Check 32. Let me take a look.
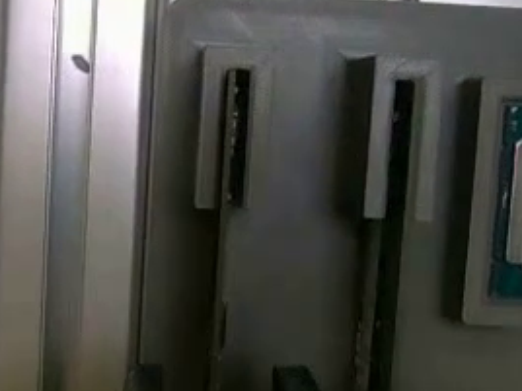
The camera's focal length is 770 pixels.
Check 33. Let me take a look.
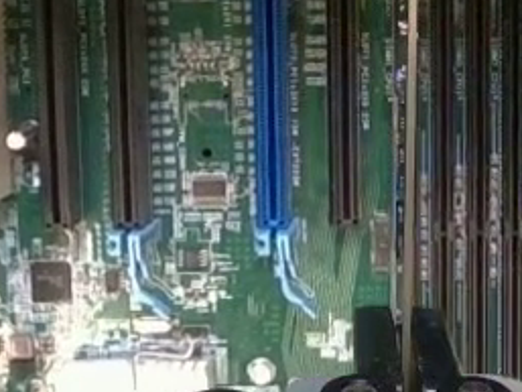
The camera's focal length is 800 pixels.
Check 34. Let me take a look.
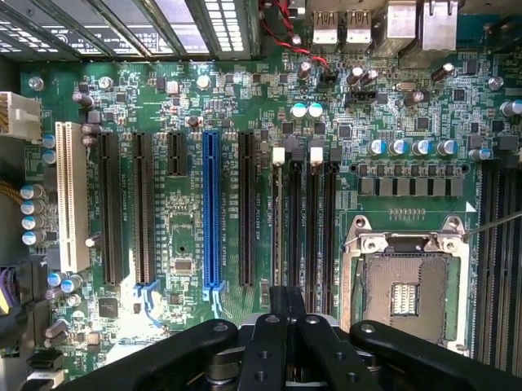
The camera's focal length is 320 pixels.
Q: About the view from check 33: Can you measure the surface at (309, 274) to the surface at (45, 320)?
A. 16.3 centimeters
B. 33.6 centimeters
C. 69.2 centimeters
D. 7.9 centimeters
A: D.
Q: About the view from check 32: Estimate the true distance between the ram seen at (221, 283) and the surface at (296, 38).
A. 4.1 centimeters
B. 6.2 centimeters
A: B.
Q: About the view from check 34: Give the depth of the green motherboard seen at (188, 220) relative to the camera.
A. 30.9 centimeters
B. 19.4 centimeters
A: B.
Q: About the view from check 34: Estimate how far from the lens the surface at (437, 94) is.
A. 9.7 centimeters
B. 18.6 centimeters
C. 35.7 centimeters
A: B.
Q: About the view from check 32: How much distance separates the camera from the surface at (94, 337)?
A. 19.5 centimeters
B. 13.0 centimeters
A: A.
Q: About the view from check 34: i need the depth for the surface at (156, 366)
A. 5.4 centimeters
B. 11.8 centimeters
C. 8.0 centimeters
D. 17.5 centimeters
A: C.
